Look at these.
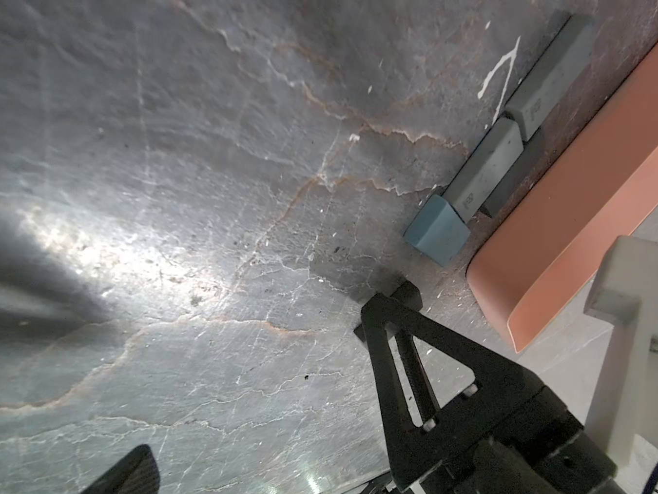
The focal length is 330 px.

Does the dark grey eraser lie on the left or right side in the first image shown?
right
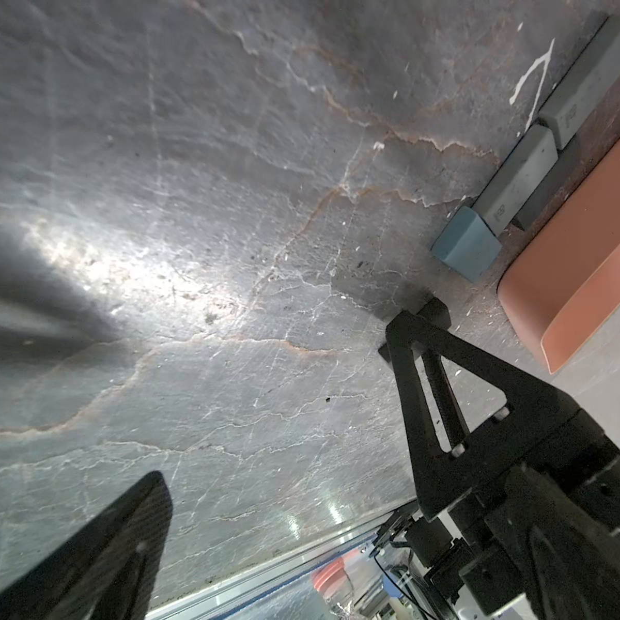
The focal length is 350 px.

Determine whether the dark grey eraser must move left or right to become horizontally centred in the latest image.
left
